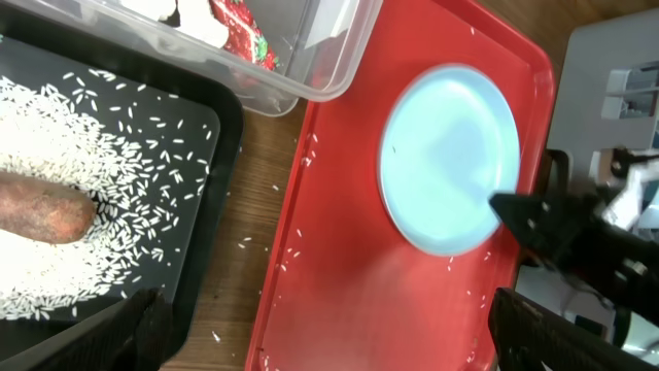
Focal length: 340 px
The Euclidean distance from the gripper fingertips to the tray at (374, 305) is 0.25 m.
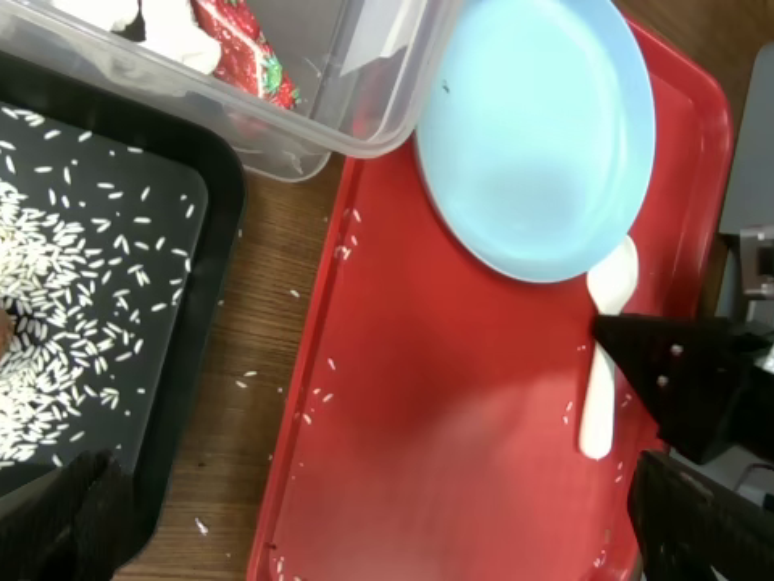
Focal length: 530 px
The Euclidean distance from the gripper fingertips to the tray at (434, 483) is 0.24 m.
